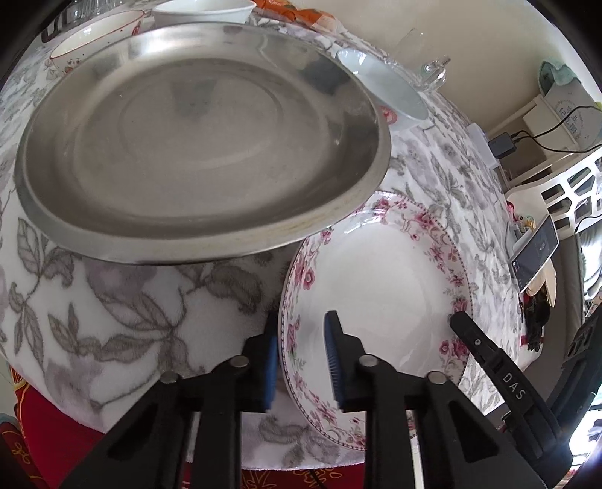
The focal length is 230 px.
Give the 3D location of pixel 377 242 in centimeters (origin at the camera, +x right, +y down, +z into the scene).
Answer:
(5.7, -1.2, 16.3)

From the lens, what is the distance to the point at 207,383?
0.063m

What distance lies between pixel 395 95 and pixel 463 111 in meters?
0.511

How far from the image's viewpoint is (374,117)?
0.408 feet

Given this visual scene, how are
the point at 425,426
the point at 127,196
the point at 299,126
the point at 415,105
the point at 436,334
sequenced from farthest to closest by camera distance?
1. the point at 415,105
2. the point at 436,334
3. the point at 299,126
4. the point at 127,196
5. the point at 425,426

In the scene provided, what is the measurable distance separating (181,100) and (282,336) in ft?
0.519

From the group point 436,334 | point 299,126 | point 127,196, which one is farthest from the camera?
point 436,334

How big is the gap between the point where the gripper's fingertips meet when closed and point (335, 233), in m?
0.056

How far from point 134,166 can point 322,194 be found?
3.93 inches

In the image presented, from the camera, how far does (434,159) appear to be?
24.5cm

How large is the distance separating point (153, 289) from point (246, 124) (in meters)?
0.112

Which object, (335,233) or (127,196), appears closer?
(127,196)

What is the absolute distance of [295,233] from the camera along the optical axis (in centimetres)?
7.3

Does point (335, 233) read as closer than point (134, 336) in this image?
No

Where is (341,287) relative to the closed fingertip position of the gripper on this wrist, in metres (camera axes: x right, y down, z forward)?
(0.027, -0.016, 0.014)

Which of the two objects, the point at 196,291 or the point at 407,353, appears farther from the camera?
the point at 407,353

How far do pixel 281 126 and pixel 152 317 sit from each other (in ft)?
0.455

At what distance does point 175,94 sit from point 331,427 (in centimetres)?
23.3

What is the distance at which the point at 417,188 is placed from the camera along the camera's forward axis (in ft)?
0.695

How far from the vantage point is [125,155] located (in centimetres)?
9.0

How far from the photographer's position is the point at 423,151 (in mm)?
240

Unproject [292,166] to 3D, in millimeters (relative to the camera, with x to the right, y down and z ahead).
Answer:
(-5, -53, 125)

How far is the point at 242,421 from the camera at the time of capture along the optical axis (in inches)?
4.16

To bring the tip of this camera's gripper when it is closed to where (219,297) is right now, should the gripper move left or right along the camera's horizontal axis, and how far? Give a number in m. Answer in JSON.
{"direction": "left", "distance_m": 0.045}

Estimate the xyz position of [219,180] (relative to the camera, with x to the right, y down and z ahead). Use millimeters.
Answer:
(-41, -39, 107)

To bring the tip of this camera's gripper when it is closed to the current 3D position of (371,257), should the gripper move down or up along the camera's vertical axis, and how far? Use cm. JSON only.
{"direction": "up", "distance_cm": 3.5}

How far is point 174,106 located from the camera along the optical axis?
4.30 inches
